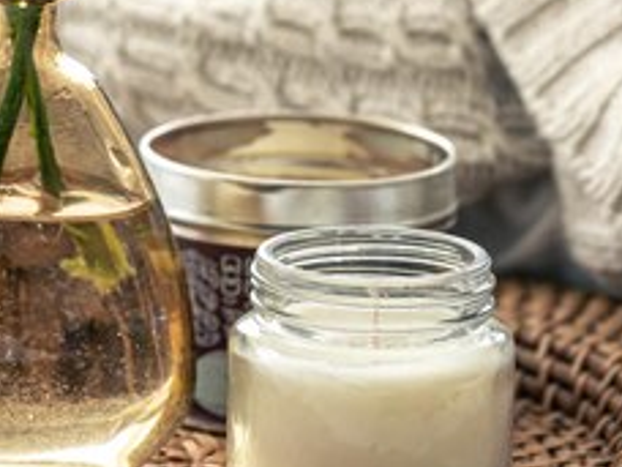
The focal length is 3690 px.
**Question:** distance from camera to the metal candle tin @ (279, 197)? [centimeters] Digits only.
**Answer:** 88.8

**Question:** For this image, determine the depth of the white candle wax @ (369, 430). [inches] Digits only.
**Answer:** 32.0

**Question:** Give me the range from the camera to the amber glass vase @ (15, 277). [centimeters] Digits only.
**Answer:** 82.2

